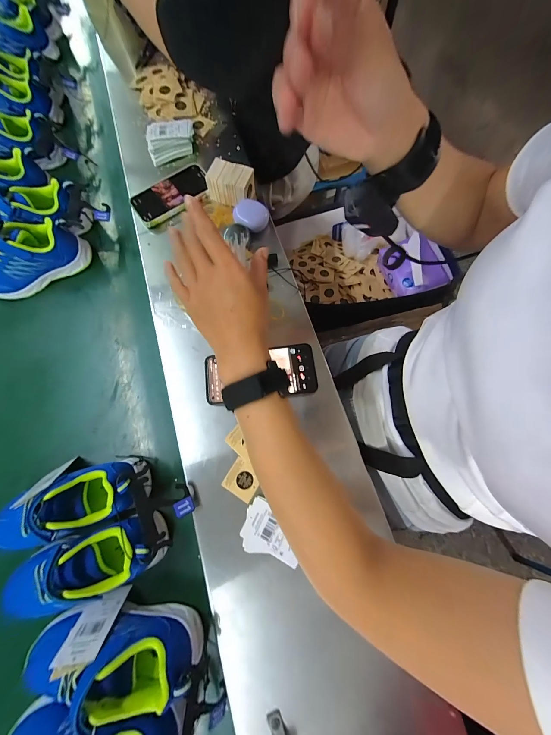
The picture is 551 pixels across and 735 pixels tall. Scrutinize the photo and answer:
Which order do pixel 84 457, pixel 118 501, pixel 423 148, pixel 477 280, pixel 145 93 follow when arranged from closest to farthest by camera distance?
pixel 477 280 → pixel 423 148 → pixel 118 501 → pixel 84 457 → pixel 145 93

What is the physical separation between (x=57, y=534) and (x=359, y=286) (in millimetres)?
690

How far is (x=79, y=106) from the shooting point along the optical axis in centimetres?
62.1

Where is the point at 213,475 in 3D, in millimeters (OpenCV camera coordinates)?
(-196, 340, 804)

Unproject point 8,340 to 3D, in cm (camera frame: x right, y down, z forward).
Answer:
(-44.9, -4.5, 43.1)

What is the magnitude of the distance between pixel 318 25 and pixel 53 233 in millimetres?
480

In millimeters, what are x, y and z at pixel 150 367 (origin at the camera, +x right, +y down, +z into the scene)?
(-199, 0, 407)

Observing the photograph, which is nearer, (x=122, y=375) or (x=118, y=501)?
(x=118, y=501)

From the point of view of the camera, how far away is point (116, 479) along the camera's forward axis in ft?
1.030

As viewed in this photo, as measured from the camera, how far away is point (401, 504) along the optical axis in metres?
0.351

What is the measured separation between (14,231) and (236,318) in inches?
18.82

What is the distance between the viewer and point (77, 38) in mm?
1060

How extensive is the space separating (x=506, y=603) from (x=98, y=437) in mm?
487

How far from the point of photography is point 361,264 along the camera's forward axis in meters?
0.644

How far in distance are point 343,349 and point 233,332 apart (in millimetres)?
289

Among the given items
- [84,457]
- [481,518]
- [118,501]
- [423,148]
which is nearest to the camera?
[423,148]

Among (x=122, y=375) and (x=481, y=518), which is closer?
(x=481, y=518)

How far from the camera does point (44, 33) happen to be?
646 mm

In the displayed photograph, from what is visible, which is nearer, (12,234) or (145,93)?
(12,234)

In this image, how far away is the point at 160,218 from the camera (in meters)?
0.456

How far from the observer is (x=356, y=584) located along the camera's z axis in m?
0.171

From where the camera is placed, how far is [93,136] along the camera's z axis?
0.675 meters

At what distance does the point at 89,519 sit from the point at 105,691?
17.4 centimetres
